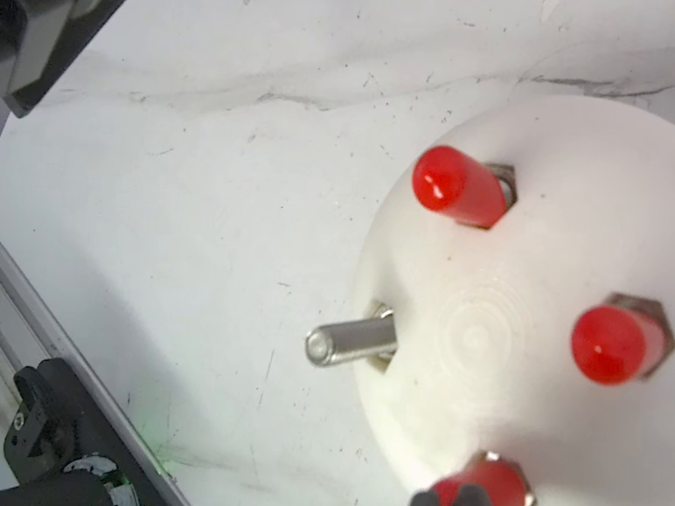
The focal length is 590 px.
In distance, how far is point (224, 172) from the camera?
1.112ft

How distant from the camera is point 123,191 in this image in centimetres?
39.1

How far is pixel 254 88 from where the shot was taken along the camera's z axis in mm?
328

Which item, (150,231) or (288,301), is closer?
(288,301)

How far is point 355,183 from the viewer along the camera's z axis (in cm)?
28.5

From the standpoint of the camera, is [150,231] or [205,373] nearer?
[205,373]

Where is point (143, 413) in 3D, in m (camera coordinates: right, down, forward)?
(-0.104, 0.082, 0.368)

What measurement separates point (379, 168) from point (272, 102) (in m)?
0.079

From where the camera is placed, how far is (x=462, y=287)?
0.121 meters

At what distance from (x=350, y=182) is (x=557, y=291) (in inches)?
7.26

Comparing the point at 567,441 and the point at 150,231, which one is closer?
the point at 567,441

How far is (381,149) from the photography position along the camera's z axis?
0.276 metres

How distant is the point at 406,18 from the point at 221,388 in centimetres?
20.1

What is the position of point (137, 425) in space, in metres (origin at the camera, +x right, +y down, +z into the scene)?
(-0.108, 0.088, 0.371)

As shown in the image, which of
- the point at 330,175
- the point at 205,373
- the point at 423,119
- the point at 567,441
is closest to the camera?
the point at 567,441

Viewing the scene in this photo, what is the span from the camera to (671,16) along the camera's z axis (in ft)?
0.649

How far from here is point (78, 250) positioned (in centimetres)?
41.5

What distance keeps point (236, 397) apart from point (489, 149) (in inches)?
9.07

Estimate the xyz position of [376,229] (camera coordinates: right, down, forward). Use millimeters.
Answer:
(11, -6, 147)

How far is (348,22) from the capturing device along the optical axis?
0.954ft

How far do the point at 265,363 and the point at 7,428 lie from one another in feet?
0.732

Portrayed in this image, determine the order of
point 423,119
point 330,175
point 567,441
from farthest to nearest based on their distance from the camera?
1. point 330,175
2. point 423,119
3. point 567,441
